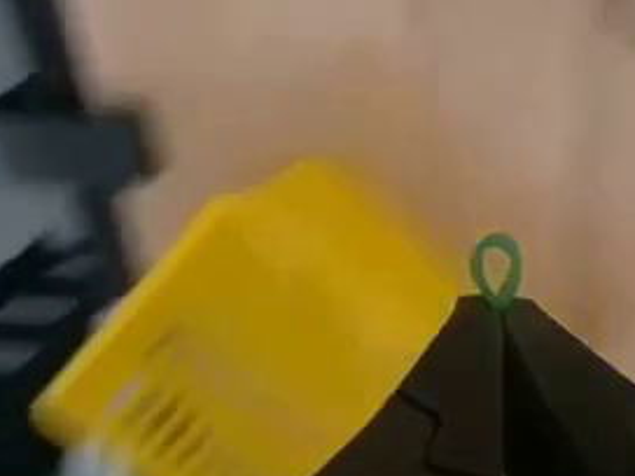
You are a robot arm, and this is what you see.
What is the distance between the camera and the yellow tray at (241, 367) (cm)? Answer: That's 26.3 cm.
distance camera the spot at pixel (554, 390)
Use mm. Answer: Somewhere near 76 mm.
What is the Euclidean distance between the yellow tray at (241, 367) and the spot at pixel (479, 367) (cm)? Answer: Looks like 18.9 cm.
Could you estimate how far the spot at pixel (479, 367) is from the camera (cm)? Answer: I'd estimate 8.1 cm.
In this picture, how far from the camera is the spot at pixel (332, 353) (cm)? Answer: I'd say 24.9 cm.
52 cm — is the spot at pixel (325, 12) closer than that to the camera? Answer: yes
